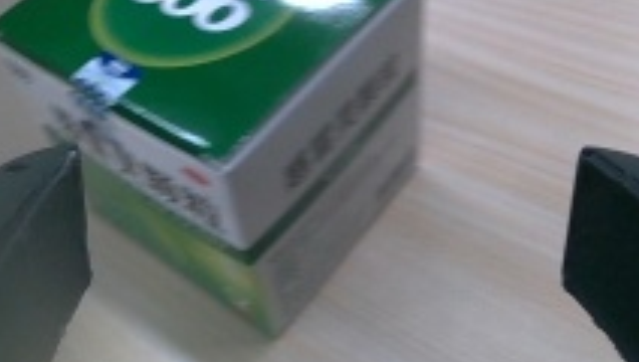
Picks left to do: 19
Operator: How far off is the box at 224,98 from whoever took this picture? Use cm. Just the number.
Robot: 13.5
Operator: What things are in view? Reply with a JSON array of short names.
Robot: ["box", "wood-grain surface", "gripper fingers"]
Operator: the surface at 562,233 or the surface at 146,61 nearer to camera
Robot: surface at 146,61
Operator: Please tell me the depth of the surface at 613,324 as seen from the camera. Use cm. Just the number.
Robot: 9.4
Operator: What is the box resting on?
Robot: A light wood-grain surface
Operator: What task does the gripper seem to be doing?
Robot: Reaching to grasp a box
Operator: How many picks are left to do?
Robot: There are 19 picks left to do.
